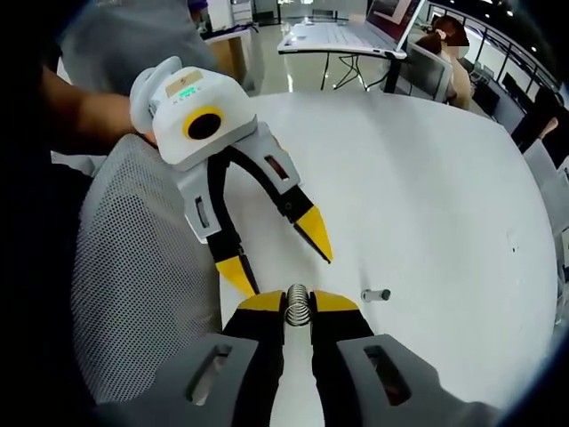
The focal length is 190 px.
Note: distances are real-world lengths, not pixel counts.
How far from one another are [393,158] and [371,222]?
0.462 feet

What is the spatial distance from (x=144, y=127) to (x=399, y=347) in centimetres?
18.3

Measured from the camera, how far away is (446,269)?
0.20m

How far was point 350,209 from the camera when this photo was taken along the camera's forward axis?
256 mm

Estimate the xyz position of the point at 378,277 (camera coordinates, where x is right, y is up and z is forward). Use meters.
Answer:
(0.110, -0.085, 0.211)

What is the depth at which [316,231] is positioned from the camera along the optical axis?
0.480 ft

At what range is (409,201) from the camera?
0.838 feet

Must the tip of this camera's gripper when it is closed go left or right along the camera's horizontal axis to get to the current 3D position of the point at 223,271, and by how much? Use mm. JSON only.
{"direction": "left", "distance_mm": 58}

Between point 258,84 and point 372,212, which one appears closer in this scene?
point 372,212

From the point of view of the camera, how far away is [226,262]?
13.6cm

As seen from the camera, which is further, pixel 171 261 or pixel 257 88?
pixel 257 88

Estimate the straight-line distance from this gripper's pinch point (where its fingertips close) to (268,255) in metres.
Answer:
0.11

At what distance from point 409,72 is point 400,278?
1.10 meters

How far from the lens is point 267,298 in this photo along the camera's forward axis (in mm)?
97

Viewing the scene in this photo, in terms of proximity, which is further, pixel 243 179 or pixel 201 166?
pixel 243 179

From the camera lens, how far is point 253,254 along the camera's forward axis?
0.771ft

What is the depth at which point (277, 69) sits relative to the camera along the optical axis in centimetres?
199.8

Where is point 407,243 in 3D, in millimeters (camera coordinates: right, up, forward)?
(163, -46, 227)

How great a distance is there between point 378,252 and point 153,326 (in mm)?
292

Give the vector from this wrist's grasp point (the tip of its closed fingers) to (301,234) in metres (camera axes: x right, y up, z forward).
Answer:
(0.004, 0.043, 0.024)

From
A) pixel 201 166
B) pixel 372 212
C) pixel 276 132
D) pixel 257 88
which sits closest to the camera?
pixel 201 166

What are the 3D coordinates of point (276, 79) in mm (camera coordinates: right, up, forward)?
(-205, 1694, 2014)

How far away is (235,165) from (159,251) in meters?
0.19

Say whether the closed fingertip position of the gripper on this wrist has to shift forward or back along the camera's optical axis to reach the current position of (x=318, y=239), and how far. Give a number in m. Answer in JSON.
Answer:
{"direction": "forward", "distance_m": 0.021}

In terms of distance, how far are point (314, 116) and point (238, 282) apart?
34.5 cm

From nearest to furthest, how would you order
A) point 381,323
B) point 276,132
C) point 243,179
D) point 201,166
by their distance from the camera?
1. point 201,166
2. point 381,323
3. point 243,179
4. point 276,132

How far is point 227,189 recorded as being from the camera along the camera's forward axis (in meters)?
0.28
